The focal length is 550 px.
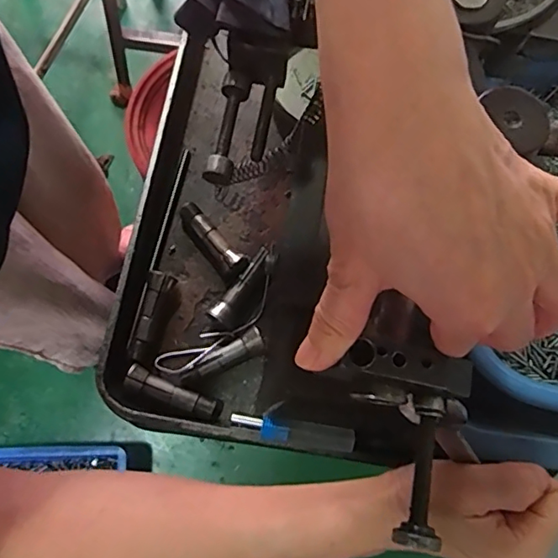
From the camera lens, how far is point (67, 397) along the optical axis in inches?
44.47

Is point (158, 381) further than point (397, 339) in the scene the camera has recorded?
Yes

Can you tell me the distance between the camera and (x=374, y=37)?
0.479 ft

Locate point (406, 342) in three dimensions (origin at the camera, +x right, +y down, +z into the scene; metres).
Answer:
(0.052, 0.026, 0.224)

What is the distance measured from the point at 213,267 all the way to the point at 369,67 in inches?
14.08

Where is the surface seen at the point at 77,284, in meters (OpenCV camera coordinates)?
(-0.244, 0.007, 0.670)

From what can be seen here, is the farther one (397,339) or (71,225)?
(71,225)

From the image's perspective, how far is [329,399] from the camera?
1.513 ft

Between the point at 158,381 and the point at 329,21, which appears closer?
the point at 329,21

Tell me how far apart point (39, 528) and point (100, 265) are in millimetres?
757

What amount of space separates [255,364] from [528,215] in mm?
319

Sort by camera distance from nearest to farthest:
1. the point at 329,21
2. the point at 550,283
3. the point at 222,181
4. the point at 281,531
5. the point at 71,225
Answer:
the point at 329,21 < the point at 550,283 < the point at 281,531 < the point at 222,181 < the point at 71,225

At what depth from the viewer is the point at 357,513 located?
286mm

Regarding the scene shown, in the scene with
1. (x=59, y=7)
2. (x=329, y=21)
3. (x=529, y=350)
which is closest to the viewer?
(x=329, y=21)

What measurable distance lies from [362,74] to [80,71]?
1.321 metres

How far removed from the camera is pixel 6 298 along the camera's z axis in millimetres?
524

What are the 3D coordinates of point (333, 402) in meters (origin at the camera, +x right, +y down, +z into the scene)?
(0.045, 0.103, 0.460)

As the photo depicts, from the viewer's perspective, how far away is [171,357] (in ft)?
1.511

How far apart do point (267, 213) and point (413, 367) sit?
0.307 metres

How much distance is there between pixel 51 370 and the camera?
3.842ft

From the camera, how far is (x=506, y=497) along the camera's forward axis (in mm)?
254

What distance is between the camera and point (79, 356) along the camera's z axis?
87.0 centimetres

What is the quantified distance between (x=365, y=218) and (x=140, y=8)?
1.470m
